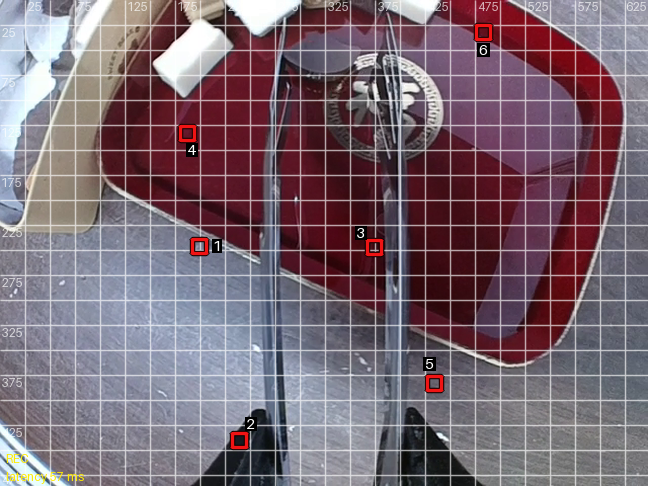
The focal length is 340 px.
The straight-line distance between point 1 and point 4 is 55 mm.
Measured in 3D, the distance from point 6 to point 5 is 180 mm.
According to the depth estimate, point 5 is 150 mm from the camera.
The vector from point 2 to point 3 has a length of 98 mm.
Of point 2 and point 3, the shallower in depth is point 2.
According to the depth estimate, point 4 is 150 mm from the camera.
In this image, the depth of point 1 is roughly 152 mm.
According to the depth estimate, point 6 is 145 mm from the camera.
